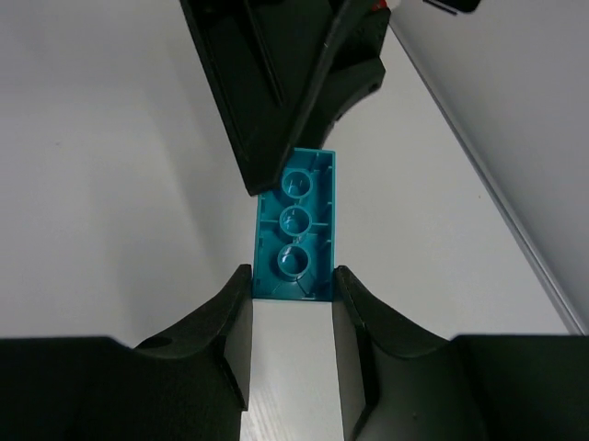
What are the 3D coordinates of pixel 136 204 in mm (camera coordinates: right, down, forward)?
(-174, -22, 381)

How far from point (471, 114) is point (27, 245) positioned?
1.906 feet

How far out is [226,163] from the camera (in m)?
0.422

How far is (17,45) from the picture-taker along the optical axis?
0.414 m

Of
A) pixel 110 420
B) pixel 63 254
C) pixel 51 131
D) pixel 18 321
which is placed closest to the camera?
pixel 110 420

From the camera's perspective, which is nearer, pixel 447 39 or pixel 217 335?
pixel 217 335

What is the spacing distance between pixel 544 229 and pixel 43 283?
598 millimetres

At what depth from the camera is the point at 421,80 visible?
1.799ft

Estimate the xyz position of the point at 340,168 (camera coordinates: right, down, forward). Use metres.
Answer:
(0.050, -0.071, 0.456)

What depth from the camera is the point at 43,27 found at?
0.430m

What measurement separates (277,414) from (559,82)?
481mm

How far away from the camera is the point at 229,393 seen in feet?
0.287

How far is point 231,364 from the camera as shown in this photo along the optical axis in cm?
8.8

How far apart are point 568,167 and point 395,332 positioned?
0.481 metres

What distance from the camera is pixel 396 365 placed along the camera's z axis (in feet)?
0.185

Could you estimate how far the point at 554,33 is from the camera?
407mm

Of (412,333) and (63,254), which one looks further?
(63,254)
